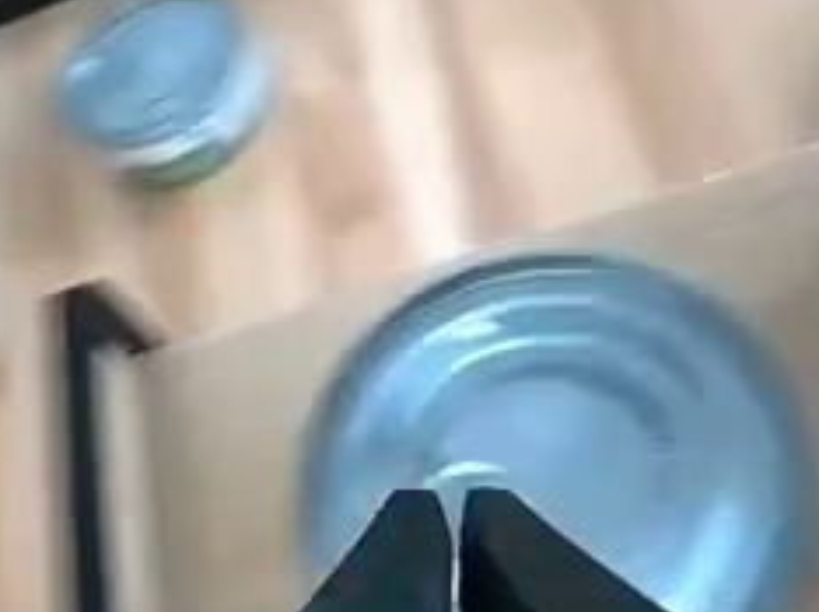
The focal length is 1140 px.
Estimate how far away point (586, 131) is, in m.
0.443
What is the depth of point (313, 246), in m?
0.458
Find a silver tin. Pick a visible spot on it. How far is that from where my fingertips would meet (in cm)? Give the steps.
Where the fingertips would meet: pixel (470, 551), depth ≈ 10.9 cm
Silver tin: pixel (558, 382), depth ≈ 20.0 cm
Ahead = object depth − fingertip depth = 20.0 − 10.9 = 9.1 cm
Right of the fingertips ≈ 2.4 cm
Down from the fingertips ≈ -1.4 cm
Total distance = √(ahead² + right² + down²) = √(9.1² + 2.4² + (-1.4)²) = 9.5 cm
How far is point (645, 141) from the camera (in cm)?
43.3
